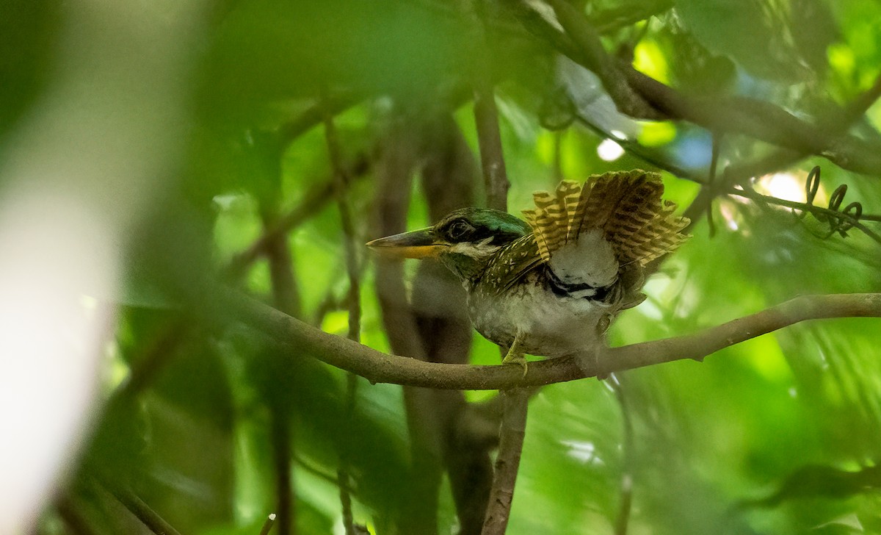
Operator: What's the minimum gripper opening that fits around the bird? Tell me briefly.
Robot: Somewhere near 8.3 cm.
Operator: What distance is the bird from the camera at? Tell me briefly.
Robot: About 58.7 cm.
